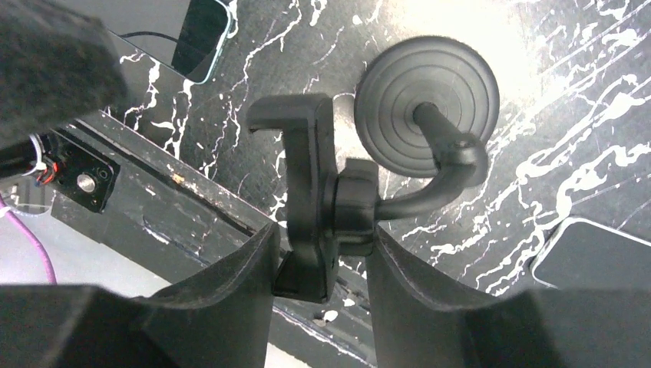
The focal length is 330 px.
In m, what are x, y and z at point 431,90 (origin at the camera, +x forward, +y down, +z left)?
(0.266, -0.078, -0.085)

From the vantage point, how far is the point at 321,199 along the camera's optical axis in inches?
4.45

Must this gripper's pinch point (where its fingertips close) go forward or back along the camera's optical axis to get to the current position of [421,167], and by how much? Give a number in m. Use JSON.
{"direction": "forward", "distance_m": 0.138}

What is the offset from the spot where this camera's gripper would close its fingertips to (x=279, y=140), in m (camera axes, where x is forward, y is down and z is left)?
(0.156, -0.063, 0.041)

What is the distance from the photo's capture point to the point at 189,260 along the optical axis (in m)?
0.377

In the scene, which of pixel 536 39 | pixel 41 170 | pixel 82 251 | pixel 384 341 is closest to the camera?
pixel 384 341

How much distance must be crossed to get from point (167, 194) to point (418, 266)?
32.3 cm

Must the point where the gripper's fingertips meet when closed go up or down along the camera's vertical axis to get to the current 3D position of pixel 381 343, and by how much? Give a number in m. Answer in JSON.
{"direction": "down", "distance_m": 0.032}

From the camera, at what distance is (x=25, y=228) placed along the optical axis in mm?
398

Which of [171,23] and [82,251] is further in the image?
[82,251]

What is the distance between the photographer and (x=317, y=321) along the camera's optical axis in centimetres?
38.1

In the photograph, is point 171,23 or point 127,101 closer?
point 171,23

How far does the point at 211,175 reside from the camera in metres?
0.330

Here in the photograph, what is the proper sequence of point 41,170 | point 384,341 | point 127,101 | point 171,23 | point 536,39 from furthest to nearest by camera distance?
1. point 41,170
2. point 127,101
3. point 171,23
4. point 536,39
5. point 384,341

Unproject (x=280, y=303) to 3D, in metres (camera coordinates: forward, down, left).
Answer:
(0.385, 0.136, 0.053)

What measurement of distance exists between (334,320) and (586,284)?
0.841ft

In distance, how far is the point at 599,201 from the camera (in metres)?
0.280

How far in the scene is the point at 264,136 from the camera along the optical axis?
1.001 ft

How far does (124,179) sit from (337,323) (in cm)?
28.5

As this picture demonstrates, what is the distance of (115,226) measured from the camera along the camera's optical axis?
1.234 ft

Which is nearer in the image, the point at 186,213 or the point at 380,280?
the point at 380,280

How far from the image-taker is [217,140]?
315 millimetres

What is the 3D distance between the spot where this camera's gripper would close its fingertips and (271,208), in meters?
0.193

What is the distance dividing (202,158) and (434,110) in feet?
0.716

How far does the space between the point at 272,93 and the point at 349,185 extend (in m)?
0.195

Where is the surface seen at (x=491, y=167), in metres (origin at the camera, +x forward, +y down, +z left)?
(0.284, -0.017, -0.142)

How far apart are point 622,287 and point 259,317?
374mm
